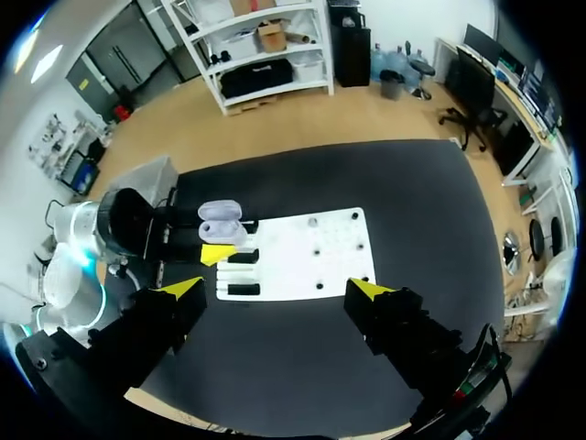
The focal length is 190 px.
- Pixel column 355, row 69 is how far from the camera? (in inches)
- The estimated depth of pixel column 355, row 69 from the camera is 58.5 in.
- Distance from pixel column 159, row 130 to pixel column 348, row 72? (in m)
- The estimated distance from pixel column 159, row 130 to pixel column 348, row 72 is 2.498 m.
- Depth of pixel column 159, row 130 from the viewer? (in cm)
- The estimated depth of pixel column 159, row 130 from the camera is 214.8 cm.
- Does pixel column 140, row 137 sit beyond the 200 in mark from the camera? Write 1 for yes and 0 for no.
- 0
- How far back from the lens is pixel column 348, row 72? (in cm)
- Pixel column 348, row 72 lies at roughly 154.8 cm from the camera.
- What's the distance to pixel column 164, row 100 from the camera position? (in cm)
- From the viewpoint of this photo, pixel column 164, row 100 is 269.0 cm away.
